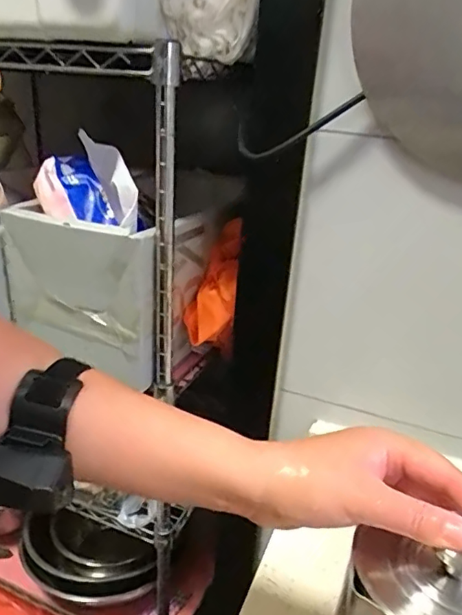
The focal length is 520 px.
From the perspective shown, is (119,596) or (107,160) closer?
(107,160)

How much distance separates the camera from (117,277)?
0.543 m

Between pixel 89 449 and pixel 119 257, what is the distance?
253 millimetres

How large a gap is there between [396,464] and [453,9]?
1.599 ft

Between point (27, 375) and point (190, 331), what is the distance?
29.0cm

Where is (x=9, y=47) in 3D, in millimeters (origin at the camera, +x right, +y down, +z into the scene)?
(-210, -244, 522)

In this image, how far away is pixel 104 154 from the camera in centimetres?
57.2

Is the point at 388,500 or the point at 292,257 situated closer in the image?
the point at 388,500

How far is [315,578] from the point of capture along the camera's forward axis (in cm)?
50.3

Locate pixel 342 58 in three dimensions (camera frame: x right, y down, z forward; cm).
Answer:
(9.7, -21.6, 48.1)

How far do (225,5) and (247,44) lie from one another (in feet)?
0.124

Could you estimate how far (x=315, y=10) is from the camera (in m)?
0.506

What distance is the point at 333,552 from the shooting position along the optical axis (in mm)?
499

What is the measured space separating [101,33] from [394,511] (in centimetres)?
43.8

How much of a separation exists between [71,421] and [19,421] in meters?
0.031

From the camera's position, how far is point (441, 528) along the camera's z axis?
27.9 cm

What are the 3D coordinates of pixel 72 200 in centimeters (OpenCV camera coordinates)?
(-17.2, -11.5, 58.1)

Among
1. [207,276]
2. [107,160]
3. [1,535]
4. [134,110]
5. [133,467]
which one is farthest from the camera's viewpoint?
[1,535]

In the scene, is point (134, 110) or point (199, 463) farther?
point (134, 110)

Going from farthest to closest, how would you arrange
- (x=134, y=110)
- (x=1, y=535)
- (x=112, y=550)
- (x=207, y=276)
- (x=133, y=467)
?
(x=112, y=550) → (x=1, y=535) → (x=134, y=110) → (x=207, y=276) → (x=133, y=467)

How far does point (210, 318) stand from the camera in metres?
0.613

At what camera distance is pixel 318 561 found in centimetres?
50.6

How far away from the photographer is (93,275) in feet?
1.833
